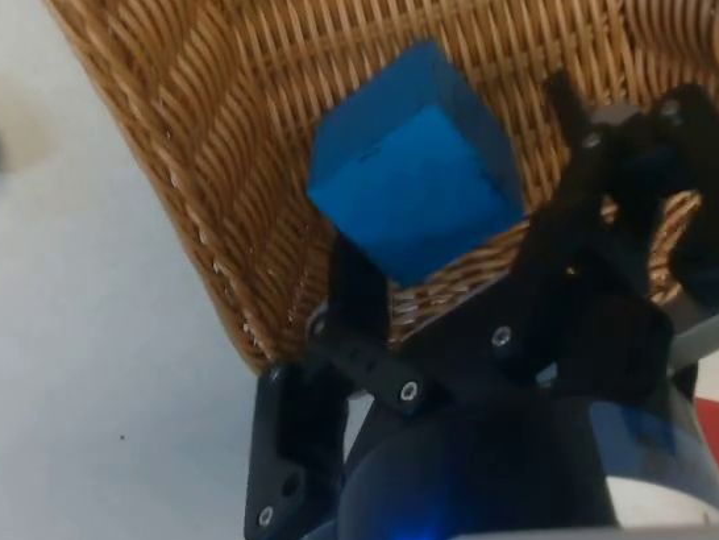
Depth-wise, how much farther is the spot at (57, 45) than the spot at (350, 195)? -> Approximately 1.9 inches.
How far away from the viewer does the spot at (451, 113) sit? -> Approximately 9.2 inches.
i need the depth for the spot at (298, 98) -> Approximately 11.2 inches.
